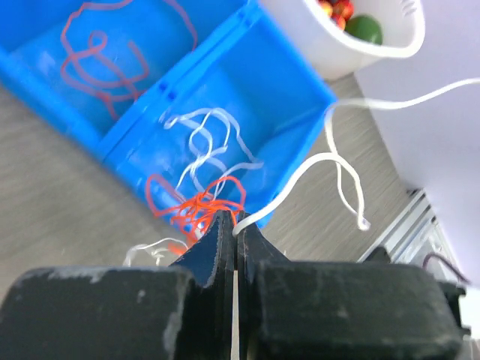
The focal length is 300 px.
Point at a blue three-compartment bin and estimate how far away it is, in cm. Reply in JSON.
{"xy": [244, 70], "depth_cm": 40.2}
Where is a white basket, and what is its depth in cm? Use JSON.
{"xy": [337, 54], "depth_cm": 39.2}
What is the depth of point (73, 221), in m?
0.298
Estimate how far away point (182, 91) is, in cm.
26.4
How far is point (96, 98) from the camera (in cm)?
32.6
